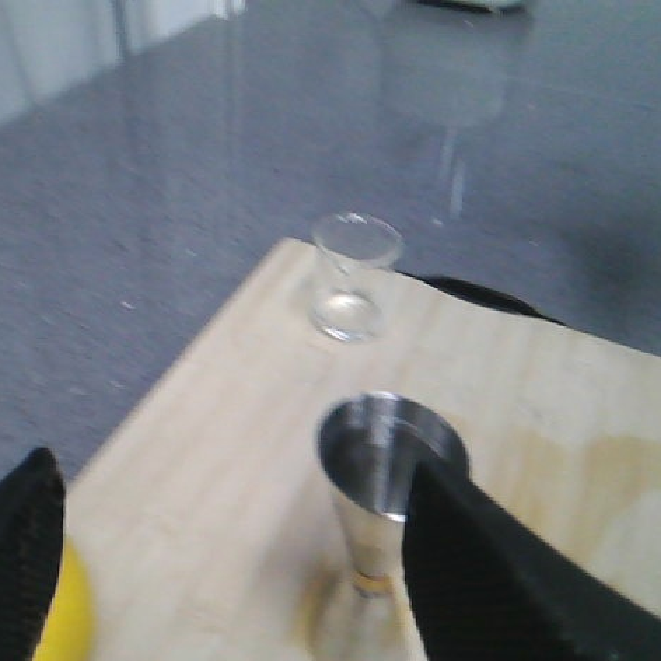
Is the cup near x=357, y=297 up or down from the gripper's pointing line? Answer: Down.
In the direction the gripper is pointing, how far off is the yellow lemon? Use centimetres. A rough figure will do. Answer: 8cm.
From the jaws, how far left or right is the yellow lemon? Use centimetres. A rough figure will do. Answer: Left: 6cm.
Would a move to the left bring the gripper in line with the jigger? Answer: No.
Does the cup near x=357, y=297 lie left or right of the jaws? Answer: Right.
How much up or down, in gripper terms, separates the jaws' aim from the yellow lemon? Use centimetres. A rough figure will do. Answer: Down: 12cm.
